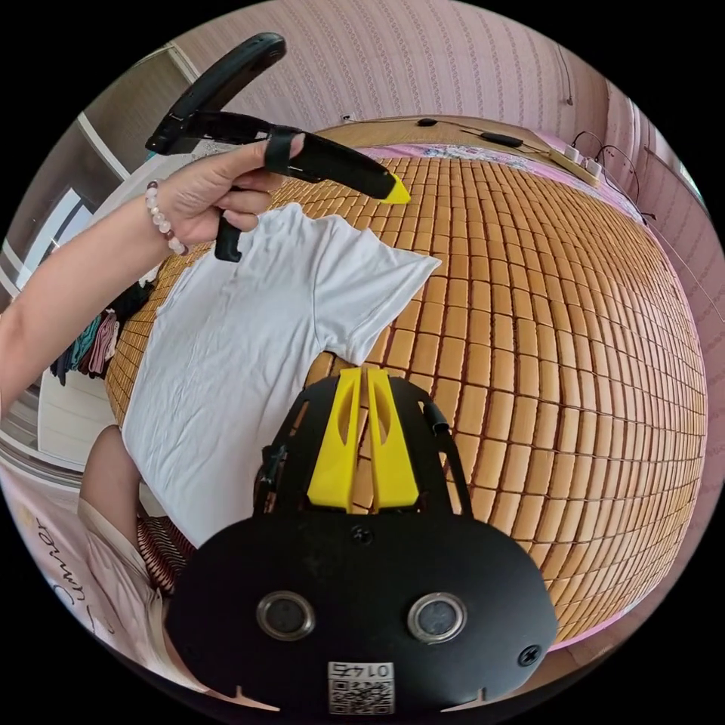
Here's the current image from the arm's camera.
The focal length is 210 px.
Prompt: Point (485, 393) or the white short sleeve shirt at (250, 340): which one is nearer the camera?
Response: point (485, 393)

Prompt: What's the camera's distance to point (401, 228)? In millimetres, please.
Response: 261 mm

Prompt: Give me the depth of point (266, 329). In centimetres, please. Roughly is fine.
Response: 25 cm

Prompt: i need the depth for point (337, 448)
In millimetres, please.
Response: 74 mm

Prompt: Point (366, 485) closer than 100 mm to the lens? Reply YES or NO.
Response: NO

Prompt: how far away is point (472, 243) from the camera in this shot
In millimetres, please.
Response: 223 mm

